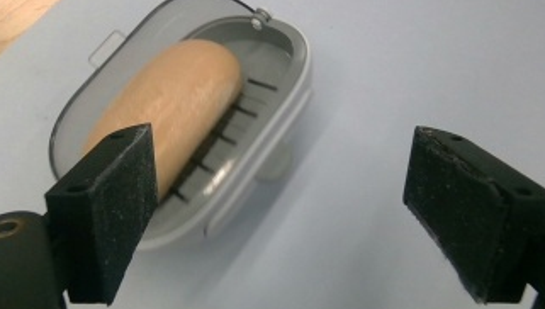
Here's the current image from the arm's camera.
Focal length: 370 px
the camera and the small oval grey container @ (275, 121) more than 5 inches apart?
yes

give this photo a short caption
gripper near an open container

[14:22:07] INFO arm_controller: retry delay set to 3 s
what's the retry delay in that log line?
the retry delay is 3 s.

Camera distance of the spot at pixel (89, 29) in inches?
approx. 9.4 inches

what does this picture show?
an open grey oval container with a smooth tan, loaf-shaped item in it sits on a pale surface, with two black gripper fingers in the foreground.

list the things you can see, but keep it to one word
container

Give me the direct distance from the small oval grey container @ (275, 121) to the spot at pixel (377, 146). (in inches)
approx. 2.9 inches

